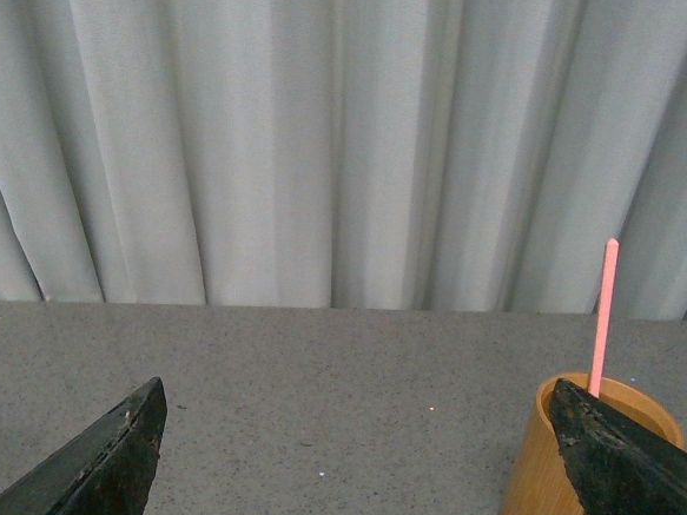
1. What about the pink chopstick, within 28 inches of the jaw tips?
yes
